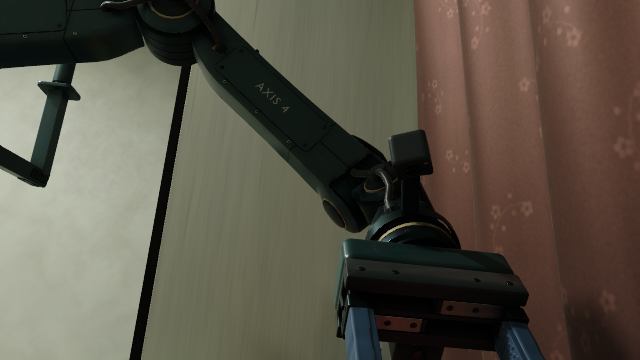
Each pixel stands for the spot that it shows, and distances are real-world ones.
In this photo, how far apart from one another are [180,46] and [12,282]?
2935mm

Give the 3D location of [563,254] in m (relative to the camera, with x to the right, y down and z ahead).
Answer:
(0.209, 0.064, 0.471)

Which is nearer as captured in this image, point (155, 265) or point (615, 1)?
point (615, 1)

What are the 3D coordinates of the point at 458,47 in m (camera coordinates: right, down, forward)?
(0.228, -0.218, 0.901)

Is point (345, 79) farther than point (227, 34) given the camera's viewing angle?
Yes

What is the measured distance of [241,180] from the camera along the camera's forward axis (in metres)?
1.16

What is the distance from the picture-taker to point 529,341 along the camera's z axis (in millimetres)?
307

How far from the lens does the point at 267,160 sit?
46.42 inches

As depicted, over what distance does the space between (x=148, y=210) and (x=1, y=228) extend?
2.621 ft

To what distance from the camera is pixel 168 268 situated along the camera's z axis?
3.602ft

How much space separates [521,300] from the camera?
0.33m

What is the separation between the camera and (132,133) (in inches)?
127.70

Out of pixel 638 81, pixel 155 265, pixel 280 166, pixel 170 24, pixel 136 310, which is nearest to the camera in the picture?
pixel 638 81

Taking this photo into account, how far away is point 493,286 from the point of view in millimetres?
330

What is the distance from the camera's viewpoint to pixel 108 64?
3.37 metres

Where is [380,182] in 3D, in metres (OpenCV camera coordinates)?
(0.049, 0.002, 0.445)

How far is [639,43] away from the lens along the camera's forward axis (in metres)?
0.43

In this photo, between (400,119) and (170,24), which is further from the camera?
(400,119)

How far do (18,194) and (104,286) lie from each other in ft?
2.43

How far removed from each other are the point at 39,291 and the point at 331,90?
242.7 centimetres

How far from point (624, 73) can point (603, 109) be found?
3.1 centimetres

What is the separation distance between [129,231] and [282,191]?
216.3 centimetres

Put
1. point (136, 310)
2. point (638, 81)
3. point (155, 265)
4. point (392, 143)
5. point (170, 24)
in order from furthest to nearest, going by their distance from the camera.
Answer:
point (136, 310), point (155, 265), point (170, 24), point (638, 81), point (392, 143)
